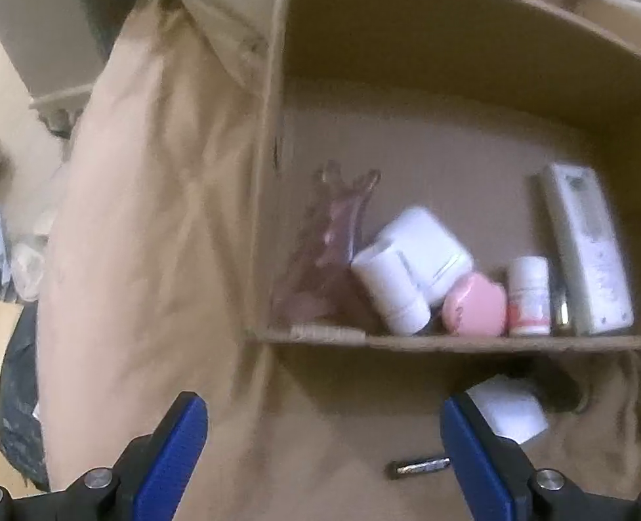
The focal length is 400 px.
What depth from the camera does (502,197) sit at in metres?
0.253

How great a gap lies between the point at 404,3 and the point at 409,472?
9.92 inches

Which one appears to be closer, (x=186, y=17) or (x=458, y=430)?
(x=458, y=430)

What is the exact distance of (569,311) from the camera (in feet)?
0.741

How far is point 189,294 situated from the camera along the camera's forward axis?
0.224m

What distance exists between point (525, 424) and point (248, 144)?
24.8cm

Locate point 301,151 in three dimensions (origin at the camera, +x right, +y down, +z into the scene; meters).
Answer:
(-0.012, -0.067, 0.245)

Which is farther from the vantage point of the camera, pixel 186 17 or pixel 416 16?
pixel 186 17

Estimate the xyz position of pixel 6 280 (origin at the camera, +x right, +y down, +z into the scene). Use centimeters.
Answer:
(-63.6, 2.8, 63.8)

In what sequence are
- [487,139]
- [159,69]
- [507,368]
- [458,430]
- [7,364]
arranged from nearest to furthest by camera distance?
[458,430], [507,368], [487,139], [159,69], [7,364]

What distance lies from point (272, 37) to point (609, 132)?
296mm

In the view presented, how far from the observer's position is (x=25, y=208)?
0.773 metres

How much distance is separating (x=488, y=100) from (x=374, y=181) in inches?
4.62

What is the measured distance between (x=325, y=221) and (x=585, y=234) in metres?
0.175

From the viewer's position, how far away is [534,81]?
235 millimetres

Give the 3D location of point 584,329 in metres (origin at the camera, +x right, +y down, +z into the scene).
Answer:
(0.169, 0.041, 0.216)

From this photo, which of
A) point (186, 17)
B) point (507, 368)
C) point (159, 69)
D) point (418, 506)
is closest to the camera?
point (418, 506)

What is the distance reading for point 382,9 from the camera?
0.192 metres

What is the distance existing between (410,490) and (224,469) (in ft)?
0.322

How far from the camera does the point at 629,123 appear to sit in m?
0.245

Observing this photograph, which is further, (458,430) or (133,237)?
(133,237)

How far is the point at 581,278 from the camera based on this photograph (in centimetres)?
22.2

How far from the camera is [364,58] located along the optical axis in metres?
0.235
